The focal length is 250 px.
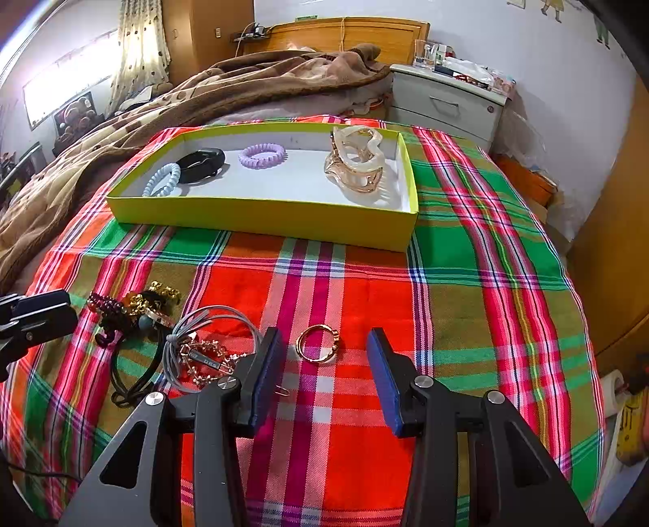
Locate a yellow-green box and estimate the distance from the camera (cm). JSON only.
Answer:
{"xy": [260, 221], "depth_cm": 16.0}

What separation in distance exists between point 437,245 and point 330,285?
0.09 m

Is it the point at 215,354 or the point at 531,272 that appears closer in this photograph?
the point at 215,354

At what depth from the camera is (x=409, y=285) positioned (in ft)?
0.48

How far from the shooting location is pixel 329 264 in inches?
6.13

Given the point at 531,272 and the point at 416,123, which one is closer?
the point at 531,272

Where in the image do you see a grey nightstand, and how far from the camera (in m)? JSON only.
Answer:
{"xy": [445, 101], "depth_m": 0.586}

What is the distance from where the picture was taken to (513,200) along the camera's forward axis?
207 millimetres

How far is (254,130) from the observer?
249 mm

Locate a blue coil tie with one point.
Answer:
[162, 185]

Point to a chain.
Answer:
(203,352)

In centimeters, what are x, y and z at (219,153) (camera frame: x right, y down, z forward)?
(-10.7, -12.4, 22.2)

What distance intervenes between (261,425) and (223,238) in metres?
0.14

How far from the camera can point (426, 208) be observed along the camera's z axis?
19.5 cm

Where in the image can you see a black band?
(200, 163)

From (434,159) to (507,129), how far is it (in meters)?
0.85

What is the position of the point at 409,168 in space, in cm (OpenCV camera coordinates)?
(6.7, -8.0, 17.4)

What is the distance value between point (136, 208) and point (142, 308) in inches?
4.15

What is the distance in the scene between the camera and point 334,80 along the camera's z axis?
0.61 m

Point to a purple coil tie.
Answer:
[263, 155]

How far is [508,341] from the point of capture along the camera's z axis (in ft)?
0.39

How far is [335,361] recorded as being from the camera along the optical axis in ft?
0.39

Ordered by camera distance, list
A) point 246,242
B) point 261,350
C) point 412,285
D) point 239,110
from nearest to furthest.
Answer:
point 261,350 → point 412,285 → point 246,242 → point 239,110
